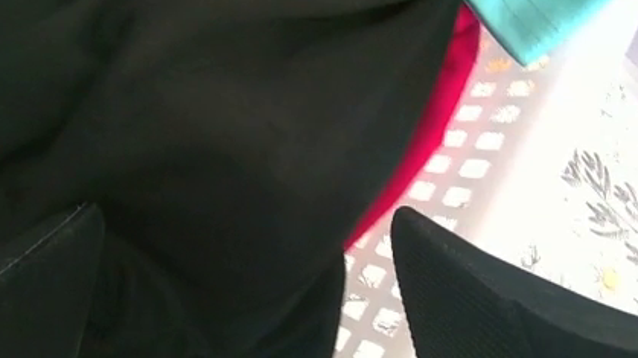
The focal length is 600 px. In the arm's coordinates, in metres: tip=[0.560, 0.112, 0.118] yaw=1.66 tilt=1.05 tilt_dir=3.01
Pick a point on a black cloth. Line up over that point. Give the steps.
Black cloth: pixel (162, 0)
Spot straight below the gripper: (230, 219)
Gap right in the picture: about -0.019 m
Gap up in the picture: about 0.057 m
Picture right, in the arm's axes = (cos(yaw), sin(yaw)) = (cos(1.66), sin(1.66)) = (-0.089, 0.996)
Picture up, in the arm's axes = (-sin(yaw), cos(yaw)) = (-0.996, -0.089)
Move = gap right * picture right + gap up * picture up = -0.019 * (-0.089, 0.996) + 0.057 * (-0.996, -0.089) = (-0.055, -0.024) m
Target = tip + move = (0.560, 0.112) + (-0.055, -0.024) = (0.505, 0.088) m
Distance to move = sqrt((-0.055)^2 + (-0.024)^2) = 0.060 m
Lined up already (within 0.02 m)? 0.060 >= 0.02, so no
